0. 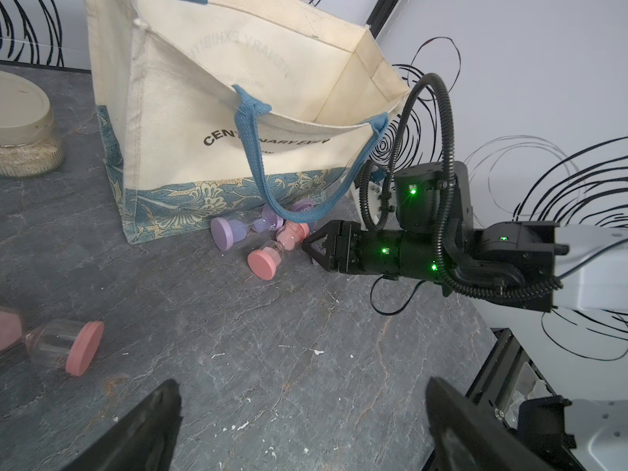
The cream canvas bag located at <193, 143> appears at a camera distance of 26.0 cm.
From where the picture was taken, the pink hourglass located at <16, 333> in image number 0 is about 21.1 cm away.
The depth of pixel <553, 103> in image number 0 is 49.2 cm.
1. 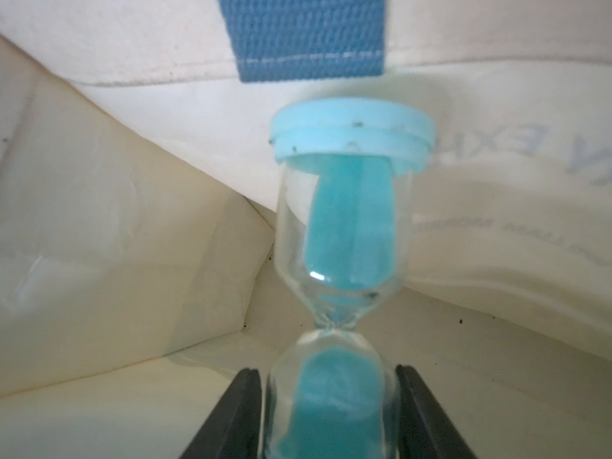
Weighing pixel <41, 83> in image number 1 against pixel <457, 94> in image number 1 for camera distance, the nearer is pixel <457, 94> in image number 1.
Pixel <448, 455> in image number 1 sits 6.0 cm from the camera.
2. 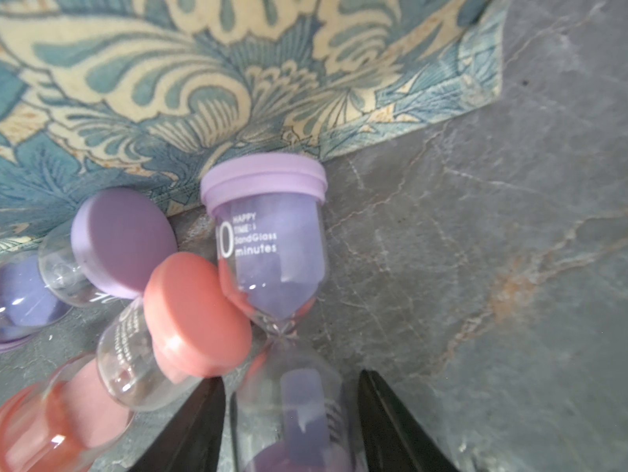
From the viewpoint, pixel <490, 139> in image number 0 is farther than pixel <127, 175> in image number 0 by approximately 33.6 cm.
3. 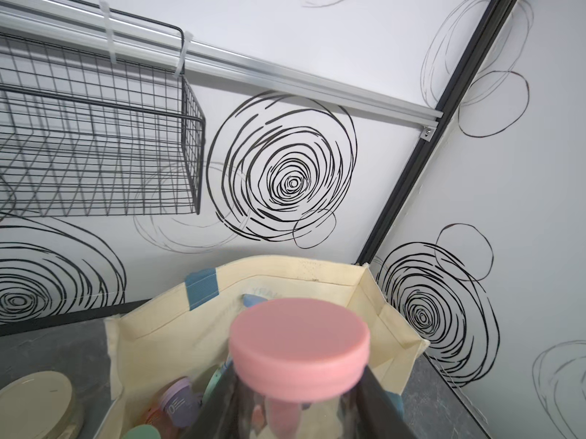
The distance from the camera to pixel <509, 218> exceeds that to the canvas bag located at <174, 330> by 19.6 cm.
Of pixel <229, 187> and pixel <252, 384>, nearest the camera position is pixel <252, 384>.
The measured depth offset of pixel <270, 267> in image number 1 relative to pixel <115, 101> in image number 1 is 17.7 cm.
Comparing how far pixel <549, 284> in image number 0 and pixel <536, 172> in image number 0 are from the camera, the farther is pixel <536, 172> in image number 0.
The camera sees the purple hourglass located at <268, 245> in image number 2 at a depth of 7.5 cm.
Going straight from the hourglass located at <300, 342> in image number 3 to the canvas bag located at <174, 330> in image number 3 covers 25.1 cm.
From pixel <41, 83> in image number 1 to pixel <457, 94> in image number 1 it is 11.6 cm.
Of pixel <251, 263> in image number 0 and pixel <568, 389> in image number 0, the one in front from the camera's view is pixel <251, 263> in image number 0.
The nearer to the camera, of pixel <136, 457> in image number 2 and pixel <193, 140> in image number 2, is pixel <193, 140> in image number 2.
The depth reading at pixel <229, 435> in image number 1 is 7.1 cm.
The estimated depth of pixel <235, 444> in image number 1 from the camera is 7.4 cm.
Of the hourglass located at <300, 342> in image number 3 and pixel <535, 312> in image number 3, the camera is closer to the hourglass located at <300, 342> in image number 3.
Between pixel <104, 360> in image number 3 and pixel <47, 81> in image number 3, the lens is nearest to pixel <47, 81> in image number 3.
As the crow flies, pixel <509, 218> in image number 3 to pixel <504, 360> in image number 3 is 26.0 cm.
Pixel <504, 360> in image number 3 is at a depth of 47.3 cm.
